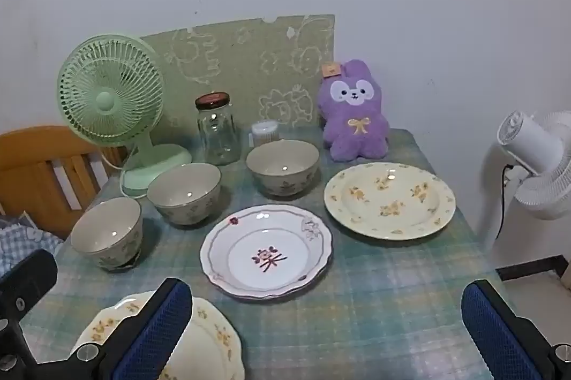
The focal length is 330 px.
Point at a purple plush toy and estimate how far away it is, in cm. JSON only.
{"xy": [350, 97], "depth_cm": 64.5}
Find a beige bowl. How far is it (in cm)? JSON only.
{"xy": [282, 158], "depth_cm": 58.9}
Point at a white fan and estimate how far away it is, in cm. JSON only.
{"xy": [558, 151], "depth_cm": 63.6}
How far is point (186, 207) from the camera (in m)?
0.45
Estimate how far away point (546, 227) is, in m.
1.08
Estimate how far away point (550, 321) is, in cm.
102.8
